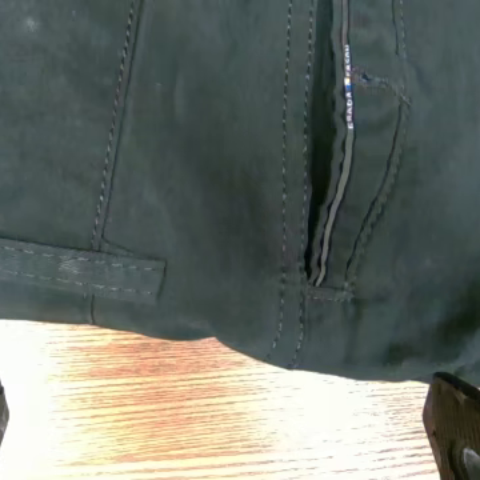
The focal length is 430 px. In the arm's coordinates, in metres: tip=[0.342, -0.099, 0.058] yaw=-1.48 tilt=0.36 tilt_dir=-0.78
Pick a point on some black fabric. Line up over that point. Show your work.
Black fabric: at (143, 124)
Spot straight below the gripper: (167, 295)
Offset right in the image: about -0.006 m
Offset up in the image: about 0.059 m
Image right, in the arm's axes = (cos(yaw), sin(yaw)) = (cos(-1.48), sin(-1.48)) = (0.091, -0.996)
Image up, in the arm's axes = (-sin(yaw), cos(yaw)) = (0.996, 0.091)
Move = offset right * image right + offset up * image up = -0.006 * (0.091, -0.996) + 0.059 * (0.996, 0.091) = (0.058, 0.011) m
Target = tip + move = (0.342, -0.099) + (0.058, 0.011) = (0.400, -0.088) m
Distance to move = sqrt(0.058^2 + 0.011^2) = 0.059 m
Lined up before moving (within 0.02 m)? 0.059 >= 0.02, so no
